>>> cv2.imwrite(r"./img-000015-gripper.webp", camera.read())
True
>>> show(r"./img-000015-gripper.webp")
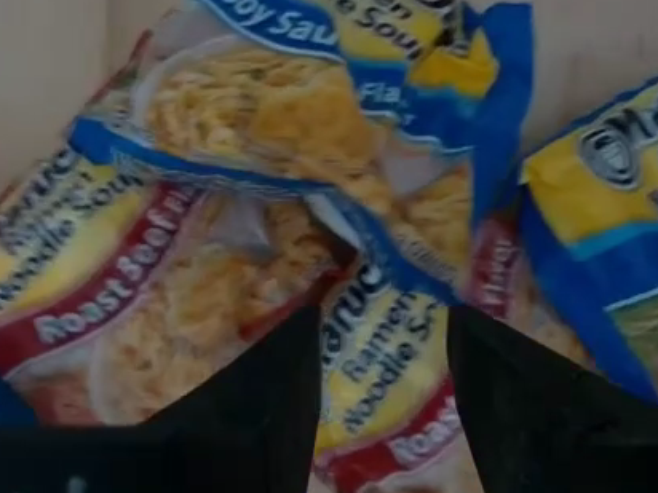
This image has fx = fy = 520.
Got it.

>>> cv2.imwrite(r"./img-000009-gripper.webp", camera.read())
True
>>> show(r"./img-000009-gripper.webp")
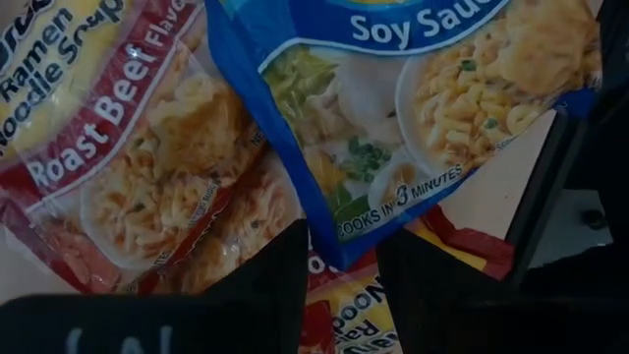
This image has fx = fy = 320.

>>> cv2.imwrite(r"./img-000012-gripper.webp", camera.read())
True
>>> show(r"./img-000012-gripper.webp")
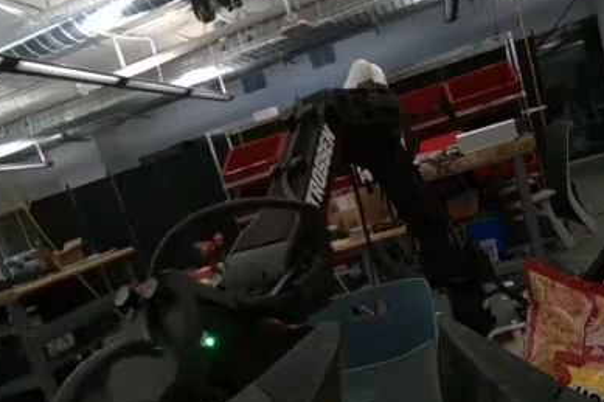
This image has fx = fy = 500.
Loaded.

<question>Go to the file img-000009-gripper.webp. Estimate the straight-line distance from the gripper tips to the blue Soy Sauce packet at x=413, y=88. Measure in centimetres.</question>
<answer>Roughly 5.2 centimetres.</answer>
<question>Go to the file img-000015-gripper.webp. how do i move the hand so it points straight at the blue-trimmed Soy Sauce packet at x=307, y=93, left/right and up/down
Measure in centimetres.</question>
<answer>Needs 2.0 centimetres left and 4.5 centimetres up to point at the blue-trimmed Soy Sauce packet at x=307, y=93.</answer>
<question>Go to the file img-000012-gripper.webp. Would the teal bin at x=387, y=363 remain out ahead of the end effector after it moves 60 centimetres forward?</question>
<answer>no</answer>
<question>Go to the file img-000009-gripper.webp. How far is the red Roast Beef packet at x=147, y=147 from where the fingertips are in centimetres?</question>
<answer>7.5 centimetres away.</answer>
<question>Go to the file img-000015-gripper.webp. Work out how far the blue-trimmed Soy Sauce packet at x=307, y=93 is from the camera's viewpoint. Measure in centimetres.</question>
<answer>That's 14.0 centimetres.</answer>
